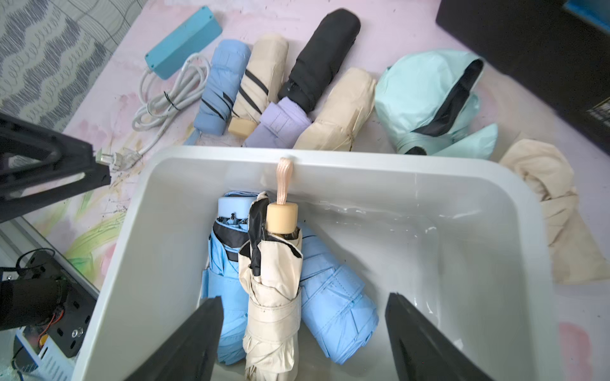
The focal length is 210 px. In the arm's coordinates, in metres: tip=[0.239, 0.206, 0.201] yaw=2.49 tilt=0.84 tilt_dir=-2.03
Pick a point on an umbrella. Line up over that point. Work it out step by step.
Umbrella: pixel (342, 118)
Spot straight below the gripper: (331, 287)
Error right in the picture ~ 0.022 m
Error up in the picture ~ 0.175 m
Picture right, in the arm's axes = (cos(yaw), sin(yaw)) = (cos(2.49), sin(2.49)) = (-0.795, 0.606)
Picture up, in the arm's axes = (-sin(yaw), cos(yaw)) = (-0.606, -0.795)
Move = error right * picture right + error up * picture up = 0.022 * (-0.795, 0.606) + 0.175 * (-0.606, -0.795) = (-0.124, -0.126) m
Goal = tip + move = (0.239, 0.206) + (-0.124, -0.126) = (0.115, 0.080) m
Length of the move = sqrt((-0.124)**2 + (-0.126)**2) = 0.177 m
Lined up before the move (within 0.02 m)? 0.177 >= 0.02, so no
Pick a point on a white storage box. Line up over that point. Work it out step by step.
White storage box: pixel (418, 228)
Spot straight below the gripper: (331, 287)
Error right in the picture ~ 0.103 m
Error up in the picture ~ 0.061 m
Picture right, in the arm's axes = (cos(yaw), sin(yaw)) = (cos(2.49), sin(2.49)) = (-0.795, 0.606)
Picture up, in the arm's axes = (-sin(yaw), cos(yaw)) = (-0.606, -0.795)
Move = error right * picture right + error up * picture up = 0.103 * (-0.795, 0.606) + 0.061 * (-0.606, -0.795) = (-0.119, 0.014) m
Goal = tip + move = (0.239, 0.206) + (-0.119, 0.014) = (0.120, 0.220) m
Length of the move = sqrt((-0.119)**2 + 0.014**2) = 0.120 m
Lined up before the move (within 0.02 m)? 0.120 >= 0.02, so no
